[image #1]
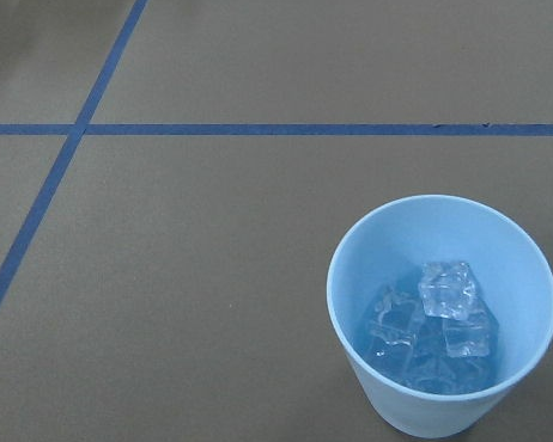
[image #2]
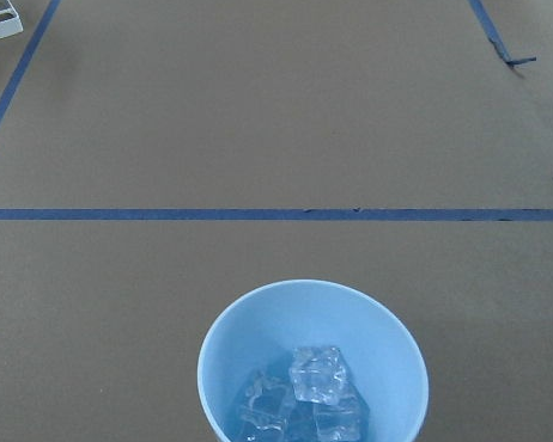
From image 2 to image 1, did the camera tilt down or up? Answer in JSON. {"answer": "down"}
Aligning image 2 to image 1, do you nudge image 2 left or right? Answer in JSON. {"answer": "right"}
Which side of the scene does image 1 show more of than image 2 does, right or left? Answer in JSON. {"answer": "left"}
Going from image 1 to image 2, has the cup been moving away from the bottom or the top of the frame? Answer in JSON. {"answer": "the top"}
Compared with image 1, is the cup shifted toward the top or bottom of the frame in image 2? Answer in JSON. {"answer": "bottom"}
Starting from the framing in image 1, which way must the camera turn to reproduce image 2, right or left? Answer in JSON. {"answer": "right"}
